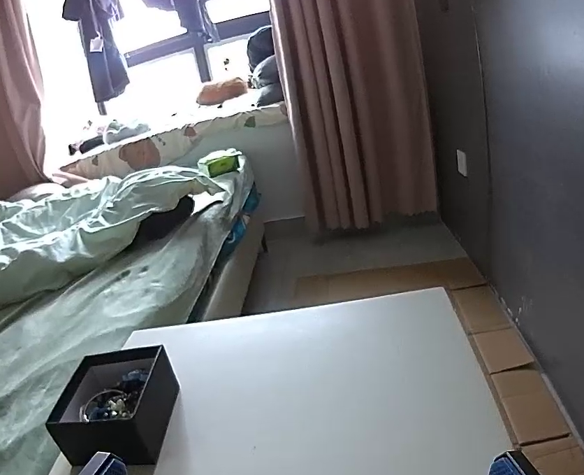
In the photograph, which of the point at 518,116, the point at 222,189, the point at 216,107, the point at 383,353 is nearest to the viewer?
the point at 383,353

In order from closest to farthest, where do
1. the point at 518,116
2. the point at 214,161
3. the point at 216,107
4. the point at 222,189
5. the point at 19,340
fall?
the point at 19,340, the point at 518,116, the point at 222,189, the point at 214,161, the point at 216,107

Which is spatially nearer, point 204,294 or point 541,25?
point 541,25

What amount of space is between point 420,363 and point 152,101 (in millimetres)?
2807

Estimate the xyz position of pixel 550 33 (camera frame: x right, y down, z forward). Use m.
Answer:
(0.488, -0.434, 0.674)

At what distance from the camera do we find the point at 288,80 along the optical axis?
170.2 centimetres

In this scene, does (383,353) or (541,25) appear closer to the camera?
(383,353)

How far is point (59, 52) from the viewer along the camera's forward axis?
7.442 ft

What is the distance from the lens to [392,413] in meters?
0.34

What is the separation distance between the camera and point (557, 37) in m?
0.65

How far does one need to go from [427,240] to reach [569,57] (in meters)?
1.19

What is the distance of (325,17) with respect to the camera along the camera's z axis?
5.192 ft

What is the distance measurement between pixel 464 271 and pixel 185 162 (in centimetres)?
131.4

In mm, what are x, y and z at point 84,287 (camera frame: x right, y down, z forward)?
(-427, 85, 815)

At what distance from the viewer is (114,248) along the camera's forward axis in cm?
93.1

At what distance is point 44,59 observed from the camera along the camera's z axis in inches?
76.79

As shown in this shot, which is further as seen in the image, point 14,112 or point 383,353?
point 14,112

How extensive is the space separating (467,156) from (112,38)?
1.99 metres

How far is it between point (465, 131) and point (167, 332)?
3.950 ft

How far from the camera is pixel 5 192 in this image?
1955mm

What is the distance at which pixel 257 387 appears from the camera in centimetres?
41.9

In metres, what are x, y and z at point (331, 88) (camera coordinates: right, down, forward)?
(0.154, -0.618, 1.697)

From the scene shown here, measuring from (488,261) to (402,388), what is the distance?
43.05 inches
